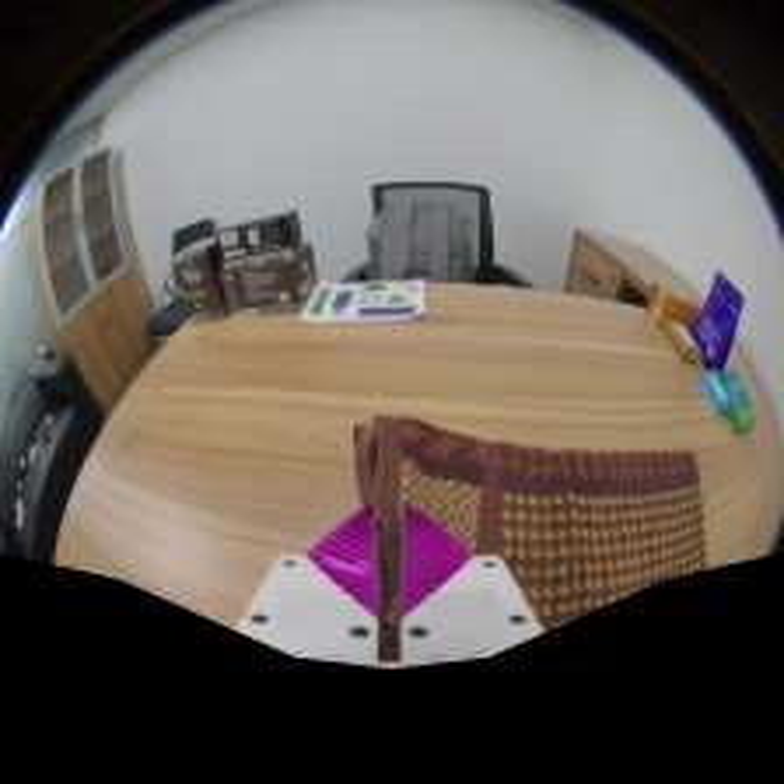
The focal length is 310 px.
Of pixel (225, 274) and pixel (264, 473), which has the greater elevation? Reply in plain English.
Pixel (225, 274) is higher.
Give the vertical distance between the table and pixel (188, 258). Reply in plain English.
Its height is 13.6 centimetres.
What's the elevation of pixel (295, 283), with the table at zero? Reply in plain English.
It's 5.3 centimetres up.
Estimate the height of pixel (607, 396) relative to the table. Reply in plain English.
It's 0.0 centimetres up.
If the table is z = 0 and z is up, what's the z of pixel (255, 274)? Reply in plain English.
It's 7.9 centimetres up.
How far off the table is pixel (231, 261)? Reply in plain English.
It's 10.9 centimetres up.
